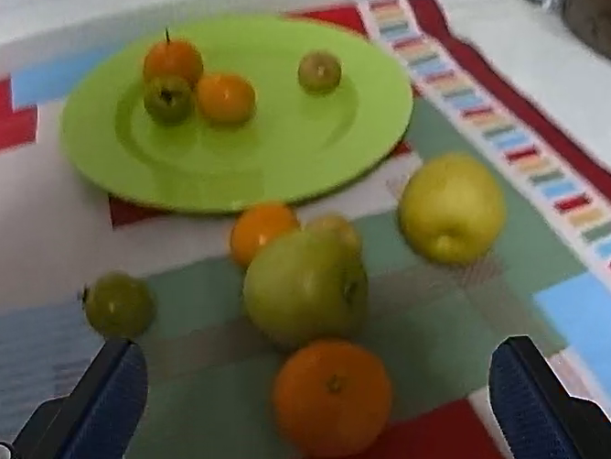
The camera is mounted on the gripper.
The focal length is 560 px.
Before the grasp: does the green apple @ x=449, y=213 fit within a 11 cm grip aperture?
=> yes
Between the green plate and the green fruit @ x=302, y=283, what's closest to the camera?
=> the green fruit
